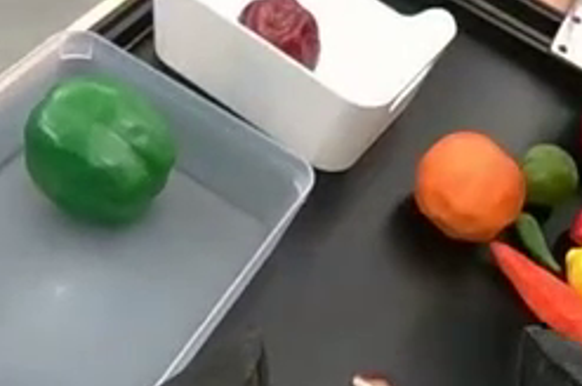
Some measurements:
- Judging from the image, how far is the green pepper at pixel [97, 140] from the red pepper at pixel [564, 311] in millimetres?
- 318 millimeters
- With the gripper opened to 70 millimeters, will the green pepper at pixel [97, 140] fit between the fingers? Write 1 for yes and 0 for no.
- 0
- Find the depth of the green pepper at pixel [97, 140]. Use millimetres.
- 431 millimeters
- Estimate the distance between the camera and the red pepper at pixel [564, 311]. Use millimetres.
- 513 millimeters
